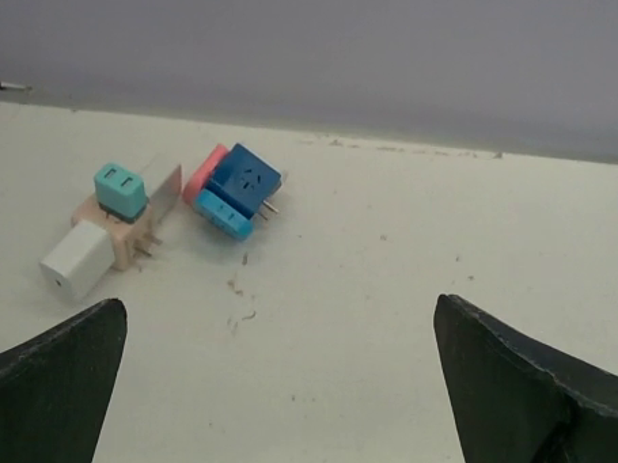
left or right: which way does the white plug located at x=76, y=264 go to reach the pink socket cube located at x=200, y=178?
right
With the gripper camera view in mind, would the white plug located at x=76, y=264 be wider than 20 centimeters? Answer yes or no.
no
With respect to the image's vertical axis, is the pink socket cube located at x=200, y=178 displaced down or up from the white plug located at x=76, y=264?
up
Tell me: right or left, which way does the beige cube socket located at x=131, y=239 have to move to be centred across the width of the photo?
right
